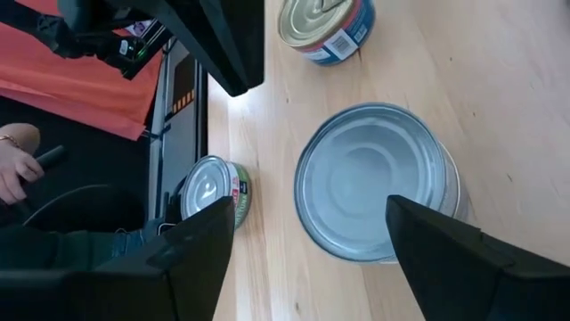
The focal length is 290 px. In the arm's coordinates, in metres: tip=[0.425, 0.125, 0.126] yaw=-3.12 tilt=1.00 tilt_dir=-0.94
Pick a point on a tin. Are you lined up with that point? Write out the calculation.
Tin: at (325, 26)
Spot straight below the gripper: (372, 227)
Gap right in the picture ≈ -0.028 m
Gap up in the picture ≈ 0.173 m
Picture right, in the arm's axes = (cos(yaw), sin(yaw)) = (cos(-3.12), sin(-3.12)) = (-1.000, -0.022)
Picture up, in the arm's axes = (-sin(yaw), cos(yaw)) = (0.022, -1.000)
Move = gap right · picture right + gap up · picture up = -0.028 · (-1.000, -0.022) + 0.173 · (0.022, -1.000) = (0.032, -0.172) m
Goal = tip + move = (0.425, 0.125) + (0.032, -0.172) = (0.457, -0.047) m
Length of the move = √(0.032² + (-0.172)²) = 0.175 m
Lined up (within 0.02 m)? 0.175 ≥ 0.02, so no
